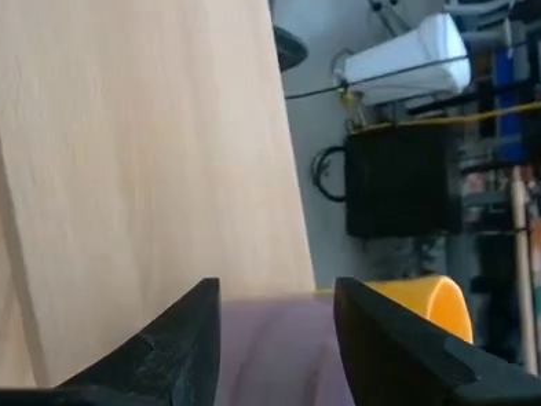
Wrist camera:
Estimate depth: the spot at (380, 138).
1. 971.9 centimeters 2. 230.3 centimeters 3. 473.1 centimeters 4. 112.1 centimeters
2
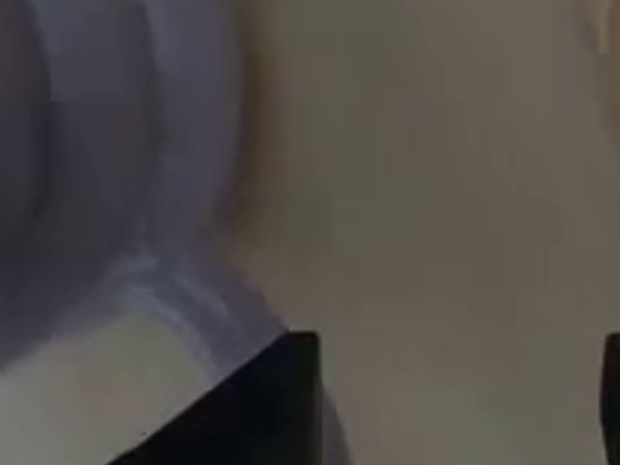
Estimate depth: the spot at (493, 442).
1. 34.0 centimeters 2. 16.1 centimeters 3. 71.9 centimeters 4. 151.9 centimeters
2
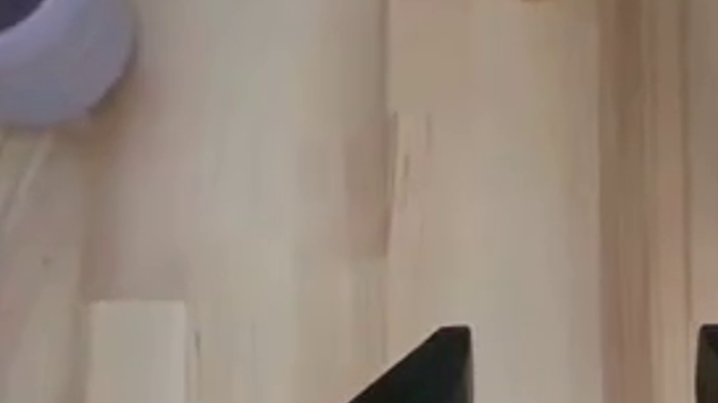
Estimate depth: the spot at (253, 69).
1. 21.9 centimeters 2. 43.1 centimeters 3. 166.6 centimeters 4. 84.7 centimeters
2
